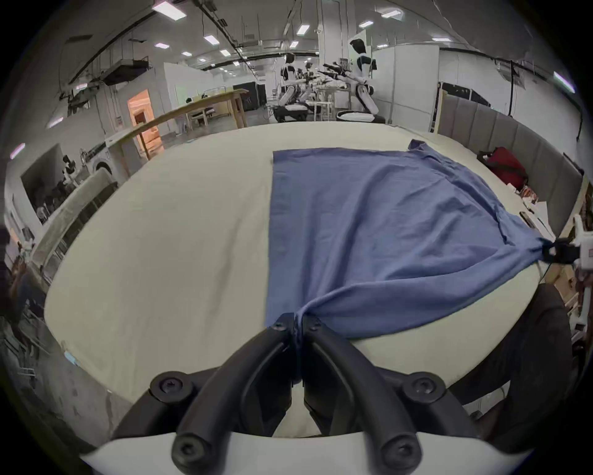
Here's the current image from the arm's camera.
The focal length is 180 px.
Query: The spot at (418,251) is how far from the camera?
Result: 18.6cm
Query: How far are the spot at (210,263) and the spot at (237,314) from each other?
Result: 8.4cm
Query: Estimate how far from the lens the spot at (237,314) is.
Result: 16.2cm
